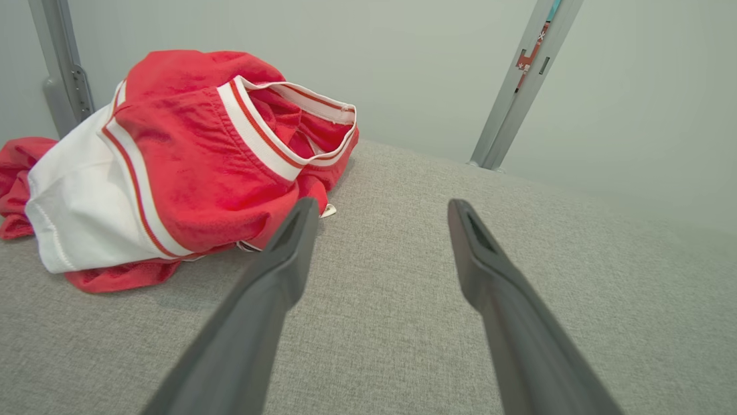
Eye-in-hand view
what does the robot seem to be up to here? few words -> probably picking up or folding clothing
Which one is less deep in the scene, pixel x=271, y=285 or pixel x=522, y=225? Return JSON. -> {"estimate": "pixel x=271, y=285"}
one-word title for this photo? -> Laundry
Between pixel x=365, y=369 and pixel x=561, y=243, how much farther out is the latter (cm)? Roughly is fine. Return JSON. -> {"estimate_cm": 14}
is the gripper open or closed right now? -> it's open
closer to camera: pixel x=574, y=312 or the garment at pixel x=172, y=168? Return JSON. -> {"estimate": "garment at pixel x=172, y=168"}
